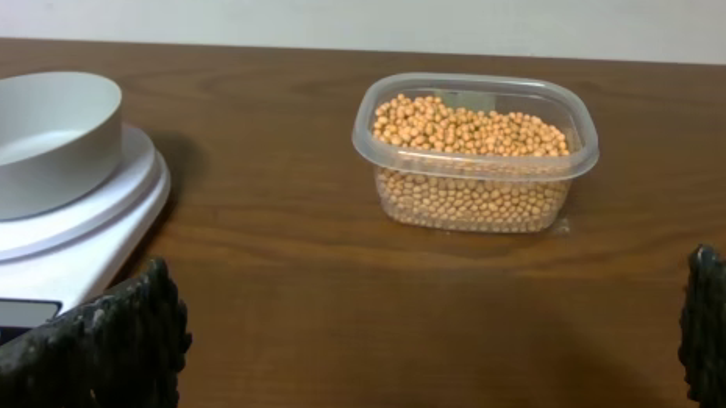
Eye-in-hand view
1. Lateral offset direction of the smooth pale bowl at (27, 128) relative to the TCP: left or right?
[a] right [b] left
[b] left
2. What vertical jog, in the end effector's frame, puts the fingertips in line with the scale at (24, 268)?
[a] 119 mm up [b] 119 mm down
[b] 119 mm down
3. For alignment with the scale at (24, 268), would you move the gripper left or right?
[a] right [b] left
[b] left
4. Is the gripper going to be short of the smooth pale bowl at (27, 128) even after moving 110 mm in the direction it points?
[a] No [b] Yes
[b] Yes
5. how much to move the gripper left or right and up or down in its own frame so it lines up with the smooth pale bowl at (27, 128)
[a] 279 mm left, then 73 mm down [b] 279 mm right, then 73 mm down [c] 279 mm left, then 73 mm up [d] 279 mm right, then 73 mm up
[a] 279 mm left, then 73 mm down
